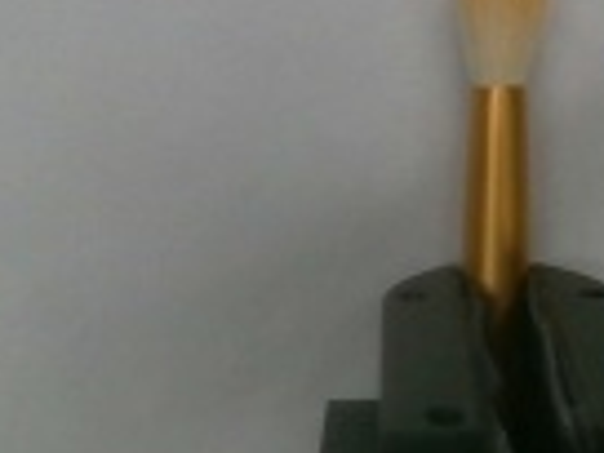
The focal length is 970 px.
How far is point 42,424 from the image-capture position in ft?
0.354

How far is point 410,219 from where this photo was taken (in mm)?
103

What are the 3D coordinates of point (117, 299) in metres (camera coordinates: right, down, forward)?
(-0.019, 0.008, 0.106)

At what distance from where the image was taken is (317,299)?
0.105 metres

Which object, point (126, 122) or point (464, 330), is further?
point (126, 122)

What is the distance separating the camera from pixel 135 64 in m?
0.103

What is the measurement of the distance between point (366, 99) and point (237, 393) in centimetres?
3.5

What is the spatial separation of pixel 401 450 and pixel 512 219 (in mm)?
37

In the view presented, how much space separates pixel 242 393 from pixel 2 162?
0.115 ft

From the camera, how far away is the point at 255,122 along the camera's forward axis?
0.103m

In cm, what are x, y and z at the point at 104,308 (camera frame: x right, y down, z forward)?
(-2.1, 0.9, 10.6)

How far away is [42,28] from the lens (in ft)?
0.339

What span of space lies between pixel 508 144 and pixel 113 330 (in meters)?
0.047

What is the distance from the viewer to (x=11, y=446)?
0.356ft

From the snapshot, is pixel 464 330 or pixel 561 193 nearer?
pixel 464 330

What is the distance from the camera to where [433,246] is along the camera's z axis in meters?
0.103

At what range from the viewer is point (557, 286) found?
88 mm

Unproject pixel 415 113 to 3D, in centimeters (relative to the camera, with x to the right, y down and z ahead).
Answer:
(1.2, -1.2, 10.2)

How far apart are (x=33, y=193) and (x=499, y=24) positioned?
0.052 m

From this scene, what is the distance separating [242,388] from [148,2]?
42 millimetres
